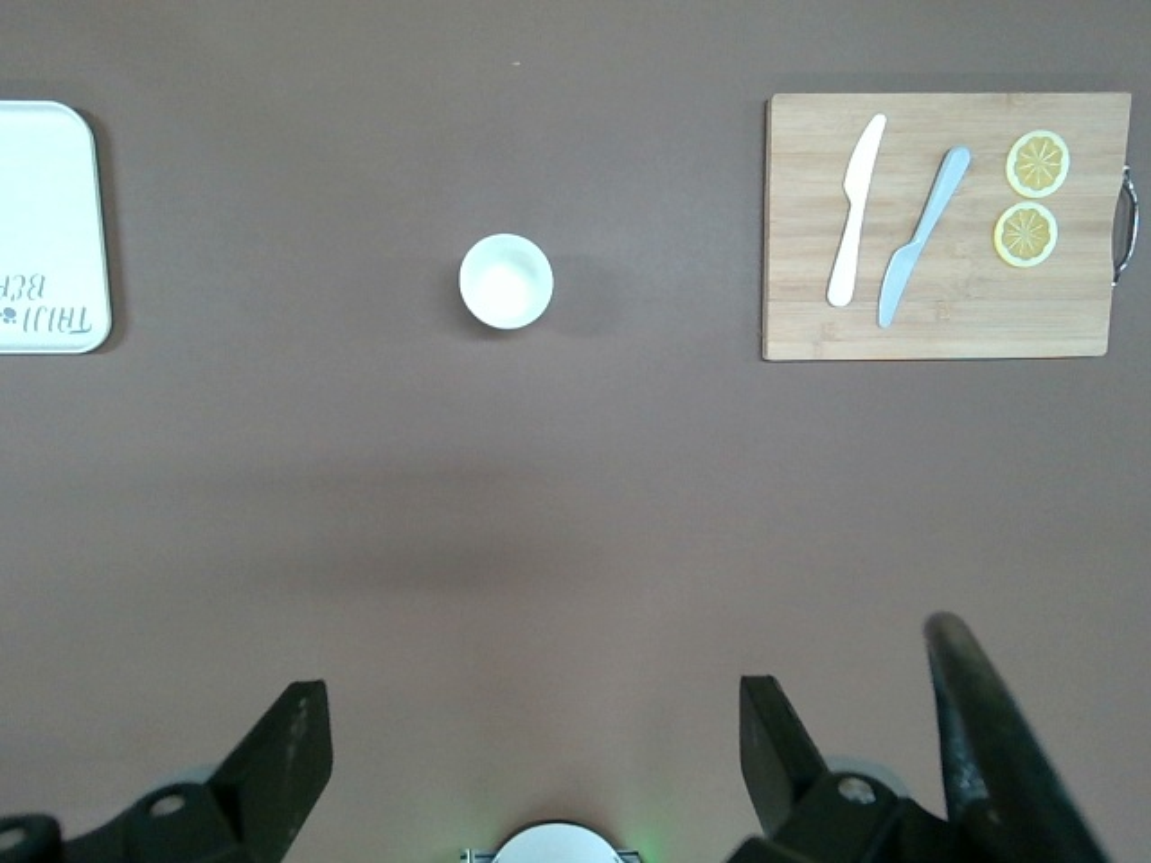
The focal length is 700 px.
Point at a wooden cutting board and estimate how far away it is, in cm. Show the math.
Location: (968, 304)
Opposite edges: (765, 226), (1114, 226)
Size in pixels = 1114 − 765 = 349 px
Real size ≈ 32.3 cm
Depth = focal length × real size ÷ size in pixels = 700 × 32.3 ÷ 349 = 64.8 cm
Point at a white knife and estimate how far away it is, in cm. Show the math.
Location: (856, 180)
Opposite edges: (836, 304), (870, 120)
Size in pixels = √((870 − 836)² + (304 − 120)²) = 187 px
Real size ≈ 16.4 cm
Depth = focal length × real size ÷ size in pixels = 700 × 16.4 ÷ 187 = 61.4 cm
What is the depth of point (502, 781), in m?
0.710
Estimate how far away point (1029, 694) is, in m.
0.707
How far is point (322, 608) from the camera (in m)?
0.683
